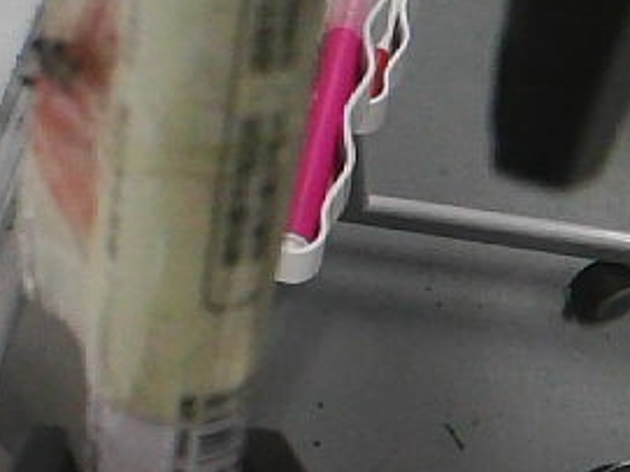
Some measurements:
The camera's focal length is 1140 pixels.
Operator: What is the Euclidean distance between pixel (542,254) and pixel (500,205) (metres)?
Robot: 0.067 m or so.
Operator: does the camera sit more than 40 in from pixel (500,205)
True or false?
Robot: true
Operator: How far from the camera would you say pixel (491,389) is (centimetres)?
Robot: Close to 114.9 cm.
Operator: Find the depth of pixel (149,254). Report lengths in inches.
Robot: It's roughly 3.6 in from the lens.
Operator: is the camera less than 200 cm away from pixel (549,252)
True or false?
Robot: true
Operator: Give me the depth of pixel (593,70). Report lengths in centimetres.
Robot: I'd say 8.5 cm.
